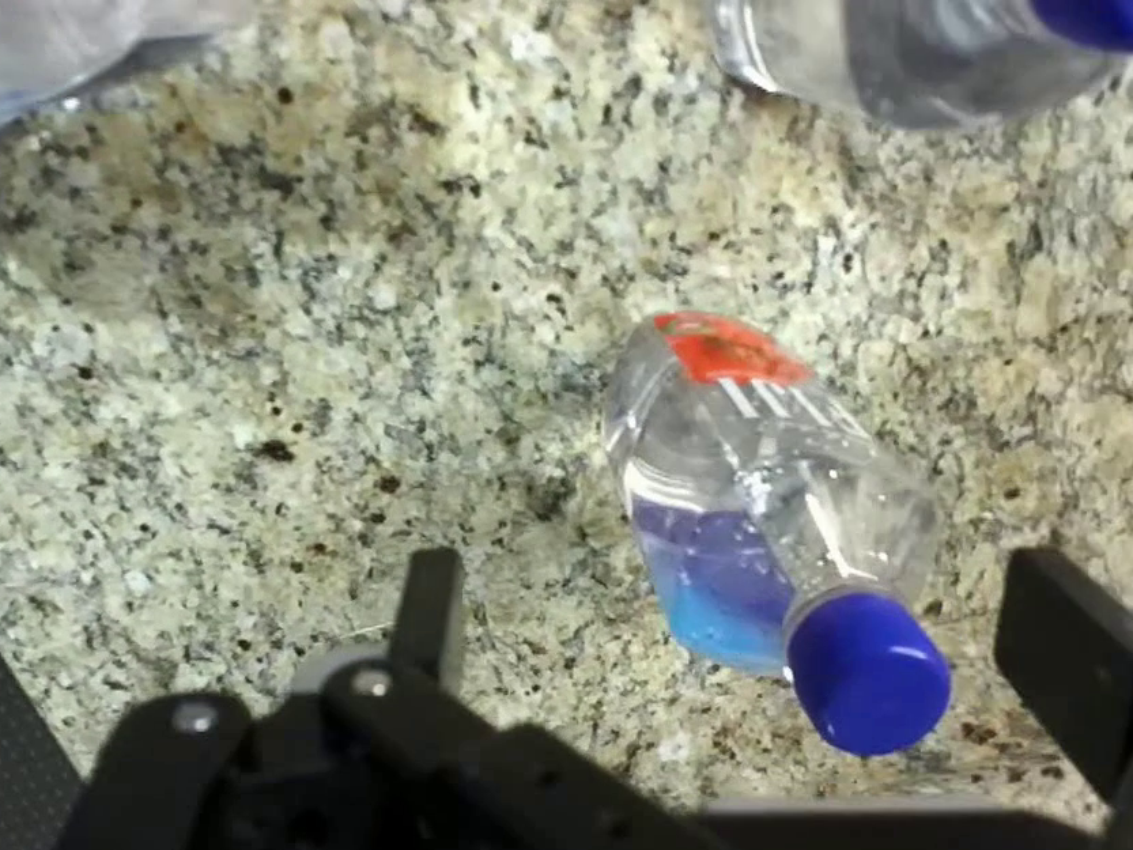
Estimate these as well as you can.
Measure the straight-line distance from the blue-capped bottle at (784, 518) to the speckled-granite ledge at (215, 335).
1. 40 cm 2. 20 cm 3. 10 cm 4. 5 cm
2.
Which of these two is further from the camera: the blue-capped bottle at (784, 518), the blue cap at (868, 668)?
1. the blue-capped bottle 2. the blue cap
1.
How wide must the gripper open to fit around the blue cap at (868, 668)? No need to be exact.
3 cm.
Camera distance of the speckled-granite ledge at (215, 335)?
1. 20 cm 2. 34 cm
2.
How wide is the blue-capped bottle at (784, 518), so I know how far to open the claw?
1. 4 cm 2. 7 cm
2.
